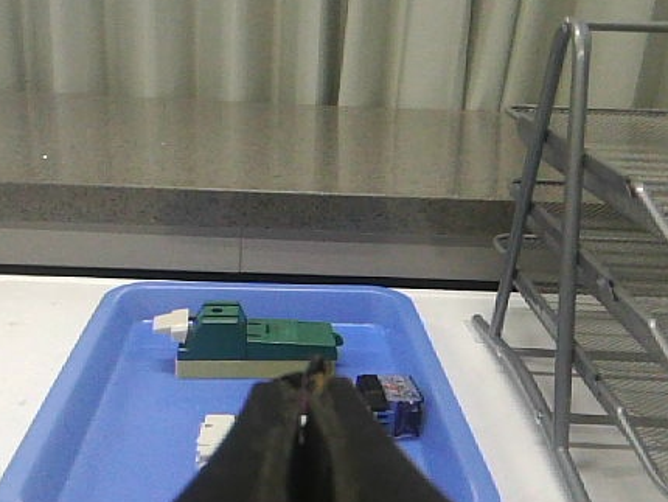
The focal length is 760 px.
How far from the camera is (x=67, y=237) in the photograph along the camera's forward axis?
2.445ft

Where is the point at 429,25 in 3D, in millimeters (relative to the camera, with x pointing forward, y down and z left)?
(1259, -368, -156)

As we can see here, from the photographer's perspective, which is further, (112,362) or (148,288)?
(148,288)

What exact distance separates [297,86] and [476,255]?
0.637 metres

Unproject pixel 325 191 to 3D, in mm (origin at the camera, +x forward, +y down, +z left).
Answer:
(743, -58, 8)

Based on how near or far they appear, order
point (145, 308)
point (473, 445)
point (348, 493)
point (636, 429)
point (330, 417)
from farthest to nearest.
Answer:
point (145, 308), point (473, 445), point (636, 429), point (330, 417), point (348, 493)

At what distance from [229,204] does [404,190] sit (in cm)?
17.5

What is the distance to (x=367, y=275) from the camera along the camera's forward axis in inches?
30.39

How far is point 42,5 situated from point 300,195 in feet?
2.484

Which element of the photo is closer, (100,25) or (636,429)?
(636,429)

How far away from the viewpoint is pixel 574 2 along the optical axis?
4.286ft

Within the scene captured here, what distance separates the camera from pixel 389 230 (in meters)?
0.753

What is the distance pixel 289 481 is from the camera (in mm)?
91

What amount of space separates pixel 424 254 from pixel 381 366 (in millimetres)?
189

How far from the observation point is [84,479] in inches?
17.48

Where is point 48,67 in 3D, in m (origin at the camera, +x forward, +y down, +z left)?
(1.272, -0.309, 0.481)

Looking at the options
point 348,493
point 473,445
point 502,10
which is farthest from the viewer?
point 502,10

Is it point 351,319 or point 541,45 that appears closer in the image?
point 351,319

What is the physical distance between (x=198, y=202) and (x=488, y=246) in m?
0.289

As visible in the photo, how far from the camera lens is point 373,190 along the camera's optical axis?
75.7cm

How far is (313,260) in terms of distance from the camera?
0.764 meters

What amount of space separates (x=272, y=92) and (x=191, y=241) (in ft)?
2.073

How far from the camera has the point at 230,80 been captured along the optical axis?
127.3 cm
